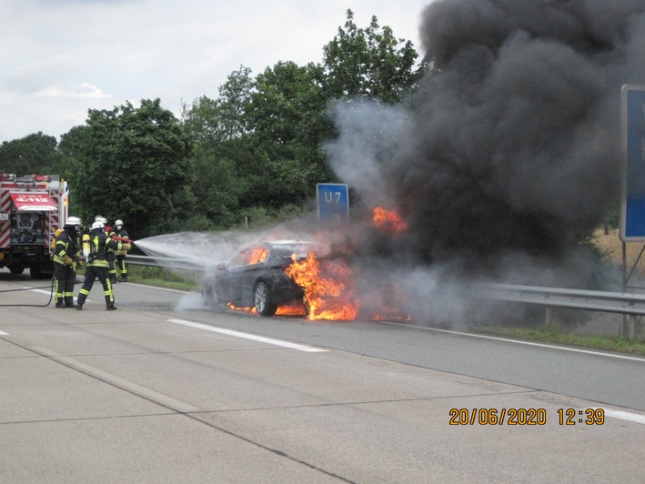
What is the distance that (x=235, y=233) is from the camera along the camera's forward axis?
2050 cm

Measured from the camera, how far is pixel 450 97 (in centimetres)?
1569

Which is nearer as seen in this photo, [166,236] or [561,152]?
[561,152]

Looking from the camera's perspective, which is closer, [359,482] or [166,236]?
[359,482]

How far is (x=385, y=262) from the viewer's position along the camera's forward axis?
14.6 meters

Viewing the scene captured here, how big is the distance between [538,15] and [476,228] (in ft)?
13.8

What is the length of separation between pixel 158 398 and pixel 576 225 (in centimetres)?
935

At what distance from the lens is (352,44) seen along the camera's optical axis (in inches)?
867

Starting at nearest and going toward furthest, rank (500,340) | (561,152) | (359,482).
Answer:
(359,482) → (500,340) → (561,152)

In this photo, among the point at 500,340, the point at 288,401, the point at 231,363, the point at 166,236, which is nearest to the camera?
the point at 288,401

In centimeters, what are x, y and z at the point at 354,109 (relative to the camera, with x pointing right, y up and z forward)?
(78, 323, 2027)

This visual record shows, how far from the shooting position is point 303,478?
5270mm

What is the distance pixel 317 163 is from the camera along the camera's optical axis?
2325cm

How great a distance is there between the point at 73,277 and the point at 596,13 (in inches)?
443

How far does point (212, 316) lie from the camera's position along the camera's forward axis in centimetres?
1526

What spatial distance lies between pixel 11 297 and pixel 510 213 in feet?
38.0

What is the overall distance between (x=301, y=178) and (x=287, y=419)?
16788mm

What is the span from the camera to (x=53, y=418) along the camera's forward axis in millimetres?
6861

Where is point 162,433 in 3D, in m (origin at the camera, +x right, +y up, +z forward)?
(-1.23, -1.48, 6.39)

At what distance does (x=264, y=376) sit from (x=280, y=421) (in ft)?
7.21

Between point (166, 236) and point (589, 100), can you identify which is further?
point (166, 236)

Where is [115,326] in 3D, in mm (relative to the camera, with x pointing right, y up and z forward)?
(-3404, -1381, 13611)

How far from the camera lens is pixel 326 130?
22.0m
